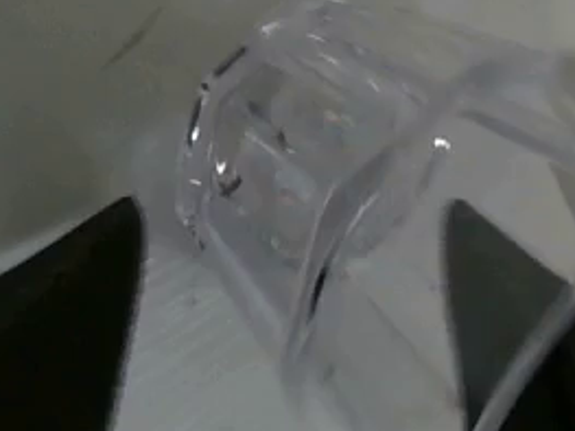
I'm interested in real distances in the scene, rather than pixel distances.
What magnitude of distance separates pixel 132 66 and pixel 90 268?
0.05 metres

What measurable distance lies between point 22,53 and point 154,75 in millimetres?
24

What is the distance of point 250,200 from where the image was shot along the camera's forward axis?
16.2cm

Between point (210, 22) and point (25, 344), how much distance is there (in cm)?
7.8

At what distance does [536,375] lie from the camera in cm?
8.7

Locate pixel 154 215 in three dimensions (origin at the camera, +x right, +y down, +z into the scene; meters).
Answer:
(-0.025, 0.000, 0.166)

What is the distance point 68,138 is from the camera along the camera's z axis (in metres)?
0.15

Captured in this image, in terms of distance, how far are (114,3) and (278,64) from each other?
3.3 centimetres

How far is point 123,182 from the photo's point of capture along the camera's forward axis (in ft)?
0.52

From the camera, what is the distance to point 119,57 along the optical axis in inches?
5.82

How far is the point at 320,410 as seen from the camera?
0.22 metres

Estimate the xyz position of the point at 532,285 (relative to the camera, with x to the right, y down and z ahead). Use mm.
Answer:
(29, 8, 103)

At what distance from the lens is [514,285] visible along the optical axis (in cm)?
10.4

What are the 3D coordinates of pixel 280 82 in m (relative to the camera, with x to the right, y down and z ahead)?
(-0.001, -0.025, 0.159)

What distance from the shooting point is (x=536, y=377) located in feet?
0.28

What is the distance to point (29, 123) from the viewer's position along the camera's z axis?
14.4 cm
